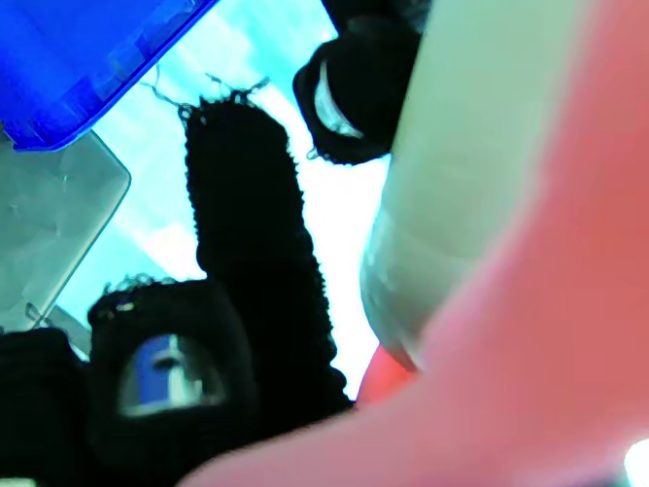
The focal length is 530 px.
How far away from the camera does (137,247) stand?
0.55m

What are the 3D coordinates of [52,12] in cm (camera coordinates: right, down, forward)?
(-16.9, -14.6, 30.5)

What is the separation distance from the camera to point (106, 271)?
51.2 cm

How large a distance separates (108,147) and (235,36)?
0.918ft

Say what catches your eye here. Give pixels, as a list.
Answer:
- white roll (486,108)

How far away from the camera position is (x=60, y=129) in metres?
0.34

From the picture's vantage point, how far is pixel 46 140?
0.35 meters

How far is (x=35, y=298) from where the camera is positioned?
0.45 meters

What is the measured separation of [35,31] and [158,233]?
0.30 m

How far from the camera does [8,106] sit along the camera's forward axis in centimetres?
35.8

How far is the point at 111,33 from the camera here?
32.8 cm

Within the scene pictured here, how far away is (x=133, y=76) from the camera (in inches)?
13.27

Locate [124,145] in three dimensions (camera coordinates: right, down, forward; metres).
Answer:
(-0.217, -0.107, 0.547)
